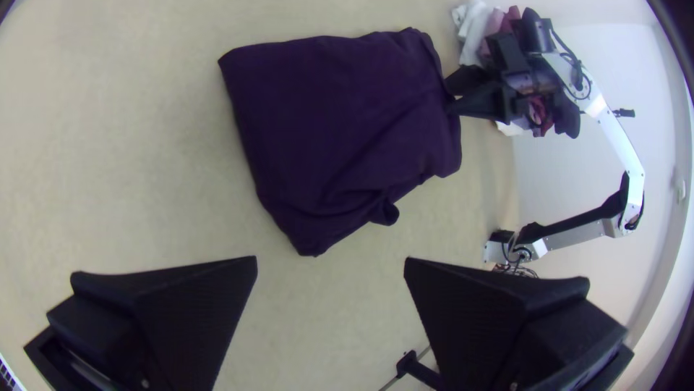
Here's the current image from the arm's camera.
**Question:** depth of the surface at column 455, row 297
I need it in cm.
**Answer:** 6.7

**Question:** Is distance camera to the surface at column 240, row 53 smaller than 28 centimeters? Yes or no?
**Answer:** yes

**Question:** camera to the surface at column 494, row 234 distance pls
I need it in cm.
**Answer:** 50.2

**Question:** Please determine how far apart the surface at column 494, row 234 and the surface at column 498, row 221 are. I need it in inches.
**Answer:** 2.0

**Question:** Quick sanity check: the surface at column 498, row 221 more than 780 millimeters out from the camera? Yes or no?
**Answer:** no

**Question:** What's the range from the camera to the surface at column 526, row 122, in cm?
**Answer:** 44.2

